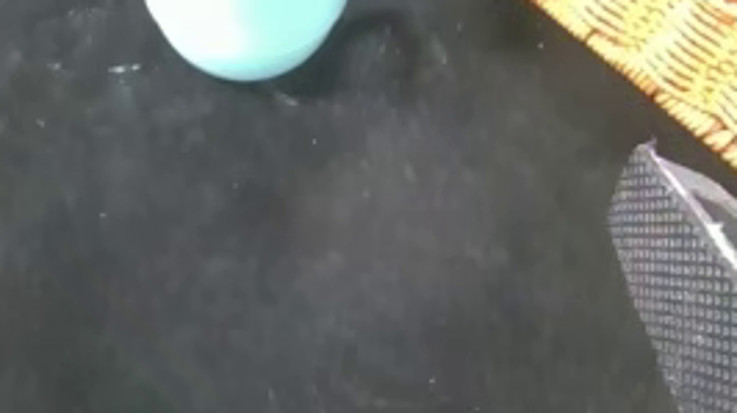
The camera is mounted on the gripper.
Depth reading at the spot at pixel (x=325, y=1)? Use inches. Leave out the unit. -> 12.2
Estimate the distance that separates the spot at pixel (x=245, y=184) and the spot at pixel (x=408, y=103). Use inches. Leave out the unit. -> 2.7
How far is the spot at pixel (x=408, y=103) from me, looking through this camera? Use inches. Leave out the unit. -> 13.3
The spot at pixel (x=489, y=23) — depth? Use inches. Leave out the unit. -> 14.1
Please tell me the depth of the spot at pixel (x=677, y=139) as seen from the camera. Use inches. Leave out the unit. -> 13.5
For this image, determine the depth of the spot at pixel (x=441, y=173). Use inches. Leave out the unit. -> 12.8
I'm wondering how far the spot at pixel (x=677, y=139) is from the spot at pixel (x=441, y=173). Use inches. Leave out the unit. -> 3.4
